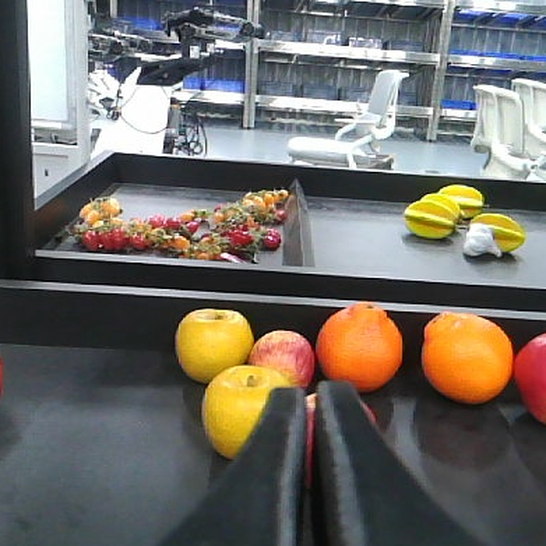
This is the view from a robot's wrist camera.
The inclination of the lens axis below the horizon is 20 degrees.
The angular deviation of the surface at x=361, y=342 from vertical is 33 degrees.
